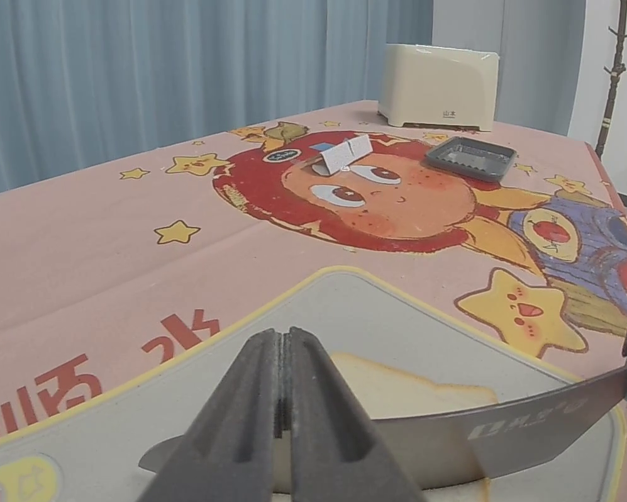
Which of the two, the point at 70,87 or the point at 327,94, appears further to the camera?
the point at 327,94

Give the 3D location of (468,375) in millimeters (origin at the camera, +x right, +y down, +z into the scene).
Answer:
(76, 64, 158)

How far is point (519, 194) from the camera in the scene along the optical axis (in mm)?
353

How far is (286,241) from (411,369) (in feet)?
0.439

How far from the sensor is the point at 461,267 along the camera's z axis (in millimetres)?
237

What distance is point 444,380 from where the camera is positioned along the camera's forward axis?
15.6 cm

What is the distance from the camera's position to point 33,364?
13.4 cm

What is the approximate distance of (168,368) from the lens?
0.151 meters

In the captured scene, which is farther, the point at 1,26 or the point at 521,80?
the point at 521,80

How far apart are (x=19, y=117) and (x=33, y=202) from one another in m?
0.580

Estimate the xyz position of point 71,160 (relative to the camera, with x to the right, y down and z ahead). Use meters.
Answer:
(-0.653, -0.214, 0.711)

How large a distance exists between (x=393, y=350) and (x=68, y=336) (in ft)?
0.576

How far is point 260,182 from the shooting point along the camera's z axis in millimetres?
351

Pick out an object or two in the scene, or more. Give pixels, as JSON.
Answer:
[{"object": "blade", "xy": [524, 432]}]

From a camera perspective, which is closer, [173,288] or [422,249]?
[173,288]

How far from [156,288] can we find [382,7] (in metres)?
2.028

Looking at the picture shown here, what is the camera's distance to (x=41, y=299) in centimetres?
17.1

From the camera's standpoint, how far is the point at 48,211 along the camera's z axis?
259mm
